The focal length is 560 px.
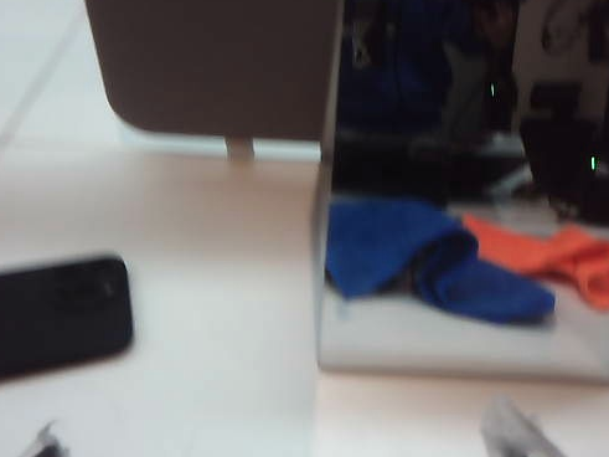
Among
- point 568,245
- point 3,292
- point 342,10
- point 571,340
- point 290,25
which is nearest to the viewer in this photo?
point 342,10

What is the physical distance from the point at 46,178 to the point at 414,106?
0.328m

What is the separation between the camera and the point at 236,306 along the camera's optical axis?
1.263 ft

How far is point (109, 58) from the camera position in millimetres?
436

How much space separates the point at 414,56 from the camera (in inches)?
10.58

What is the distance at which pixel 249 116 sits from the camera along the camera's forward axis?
46.3 cm

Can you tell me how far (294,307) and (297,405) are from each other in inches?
2.91

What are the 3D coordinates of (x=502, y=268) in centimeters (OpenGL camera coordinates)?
(11.7, -2.4, -32.6)

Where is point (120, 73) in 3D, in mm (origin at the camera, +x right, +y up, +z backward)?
(-140, 118, -444)

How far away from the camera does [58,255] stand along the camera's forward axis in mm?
413

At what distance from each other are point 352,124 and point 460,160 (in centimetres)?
6.2

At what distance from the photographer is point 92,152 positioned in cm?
50.2

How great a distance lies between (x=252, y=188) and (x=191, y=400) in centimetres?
19.8

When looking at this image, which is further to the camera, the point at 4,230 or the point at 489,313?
the point at 4,230

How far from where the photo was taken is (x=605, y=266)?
1.056ft

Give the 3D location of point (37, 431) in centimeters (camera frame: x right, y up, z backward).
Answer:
(-14.7, -11.2, -31.8)

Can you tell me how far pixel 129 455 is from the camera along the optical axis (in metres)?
0.309

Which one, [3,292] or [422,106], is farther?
[3,292]

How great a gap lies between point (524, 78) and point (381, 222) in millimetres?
103

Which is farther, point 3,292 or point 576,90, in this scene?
point 3,292

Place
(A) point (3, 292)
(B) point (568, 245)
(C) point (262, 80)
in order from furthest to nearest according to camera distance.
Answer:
(C) point (262, 80), (A) point (3, 292), (B) point (568, 245)

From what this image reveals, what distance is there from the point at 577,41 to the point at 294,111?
23.7 centimetres

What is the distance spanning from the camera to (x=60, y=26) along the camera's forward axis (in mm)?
667
